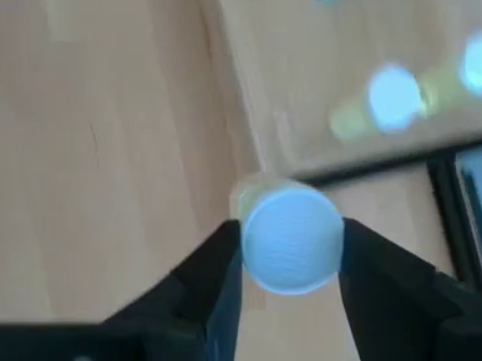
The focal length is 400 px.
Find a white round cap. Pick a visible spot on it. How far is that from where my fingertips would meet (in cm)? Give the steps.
Where the fingertips would meet: pixel (285, 244), depth ≈ 10.9 cm
White round cap: pixel (292, 227), depth ≈ 9.8 cm
Forward = object depth - fingertip depth = 9.8 - 10.9 = -1.1 cm
Right of the fingertips ≈ 0.1 cm
Down from the fingertips ≈ -0.6 cm
Straight-line distance = √(forward² + right² + down²) = √((-1.1)² + 0.1² + (-0.6)²) = 1.3 cm
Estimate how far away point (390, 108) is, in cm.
19.1
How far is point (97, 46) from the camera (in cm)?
38.0
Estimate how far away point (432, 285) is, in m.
0.070
